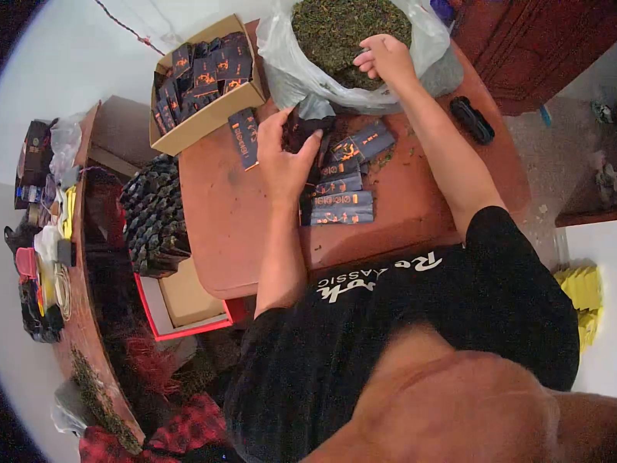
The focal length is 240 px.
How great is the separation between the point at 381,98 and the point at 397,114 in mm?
70

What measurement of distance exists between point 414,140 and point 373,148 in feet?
0.29

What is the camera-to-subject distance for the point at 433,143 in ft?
1.00

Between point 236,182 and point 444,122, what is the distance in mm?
403

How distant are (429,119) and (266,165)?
0.25 meters

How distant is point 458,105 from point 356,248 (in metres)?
0.38

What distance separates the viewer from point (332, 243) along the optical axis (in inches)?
16.64

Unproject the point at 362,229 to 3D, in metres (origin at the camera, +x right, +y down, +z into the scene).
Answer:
(0.094, -0.003, 0.411)

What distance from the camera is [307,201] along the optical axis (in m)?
0.42

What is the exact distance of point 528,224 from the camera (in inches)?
41.83

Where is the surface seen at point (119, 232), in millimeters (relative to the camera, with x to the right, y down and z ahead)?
(-654, 6, 624)

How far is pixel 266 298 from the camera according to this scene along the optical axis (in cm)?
38.9

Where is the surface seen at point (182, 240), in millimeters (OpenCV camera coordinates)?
(-339, 25, 570)

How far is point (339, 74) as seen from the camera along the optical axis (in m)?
0.35

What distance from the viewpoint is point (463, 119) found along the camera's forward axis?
15.03 inches

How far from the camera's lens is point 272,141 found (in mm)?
318

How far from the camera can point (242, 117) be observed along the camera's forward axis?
1.467 ft
